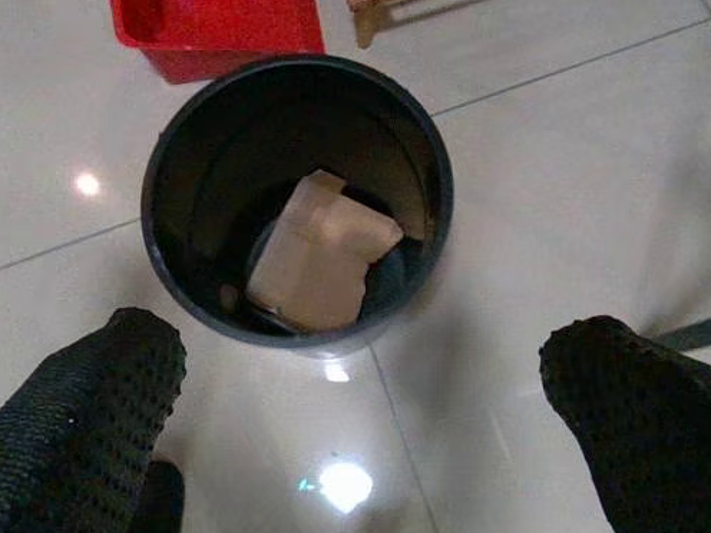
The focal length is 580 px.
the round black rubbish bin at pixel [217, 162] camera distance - 21.9 in
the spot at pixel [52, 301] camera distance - 27.3 in
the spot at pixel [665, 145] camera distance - 27.5 in
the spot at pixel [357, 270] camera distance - 25.9 in
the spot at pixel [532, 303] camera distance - 26.0 in
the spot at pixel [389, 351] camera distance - 25.7 in
